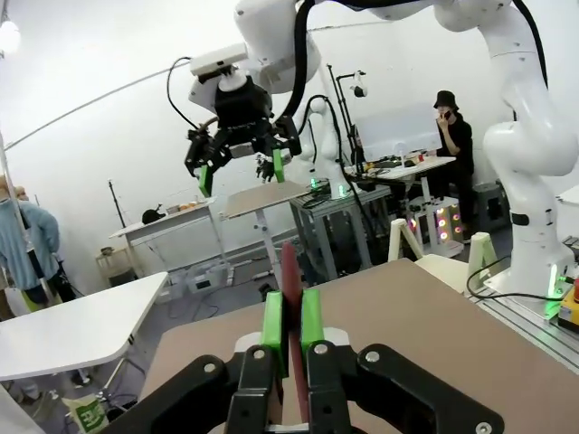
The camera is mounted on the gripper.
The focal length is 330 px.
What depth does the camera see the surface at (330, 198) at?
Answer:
Around 244 centimetres
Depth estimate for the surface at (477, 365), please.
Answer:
Around 36 centimetres
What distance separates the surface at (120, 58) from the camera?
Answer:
Around 335 centimetres
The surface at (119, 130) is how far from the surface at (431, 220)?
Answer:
Around 360 centimetres
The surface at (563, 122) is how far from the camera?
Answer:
Around 45 centimetres
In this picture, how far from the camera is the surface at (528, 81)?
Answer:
Around 47 centimetres
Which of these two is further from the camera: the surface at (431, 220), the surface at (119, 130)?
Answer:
The surface at (119, 130)
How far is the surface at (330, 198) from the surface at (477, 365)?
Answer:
Around 211 centimetres
